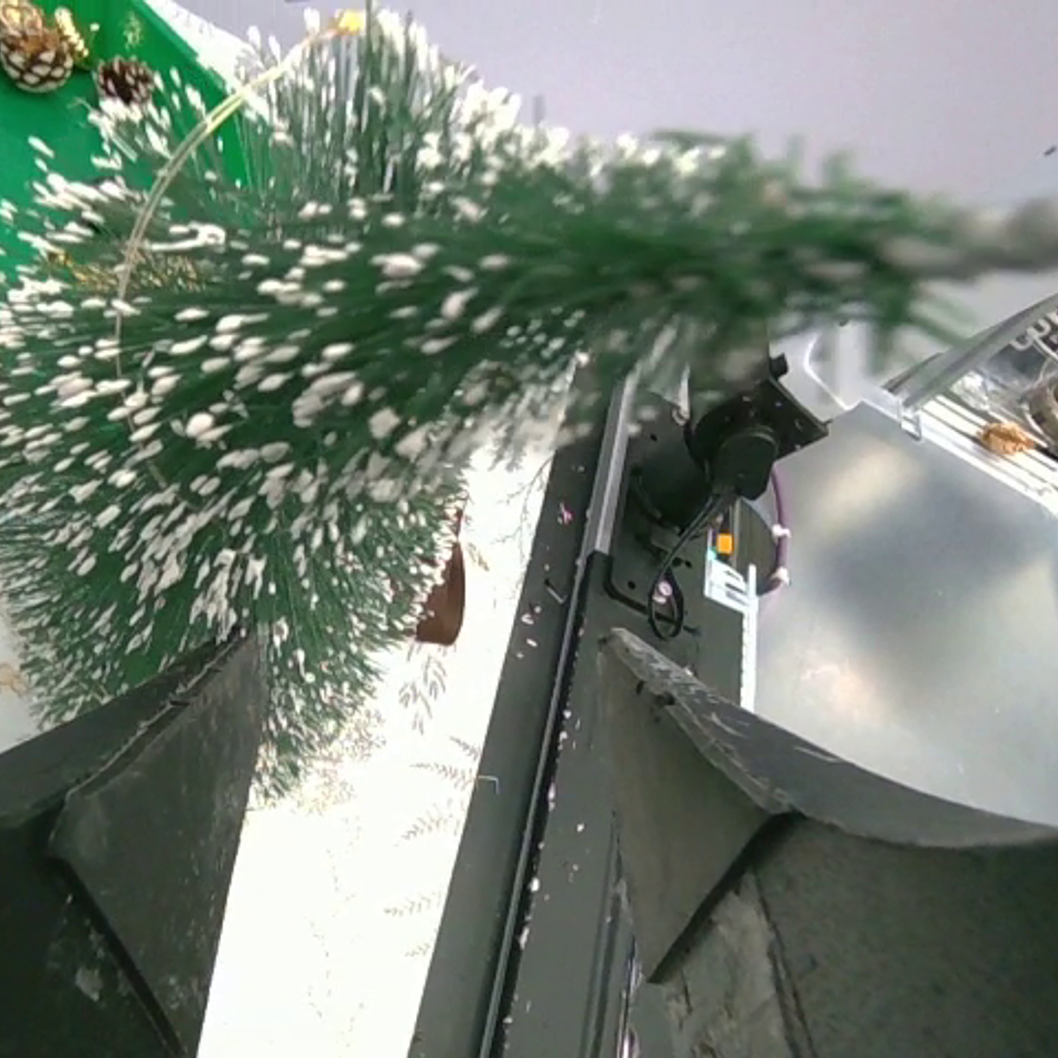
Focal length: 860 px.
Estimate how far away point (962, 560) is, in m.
0.741
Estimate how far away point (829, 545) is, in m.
0.677
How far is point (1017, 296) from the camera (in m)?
0.425
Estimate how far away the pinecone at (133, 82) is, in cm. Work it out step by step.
Actual span ≈ 3.8 cm
Edge pixels: (98, 82), (155, 82)
Span in pixels = 155 − 98 = 57 px
Depth = focal length × actual span ÷ span in pixels = 860 × 3.8 ÷ 57 = 57.3 cm
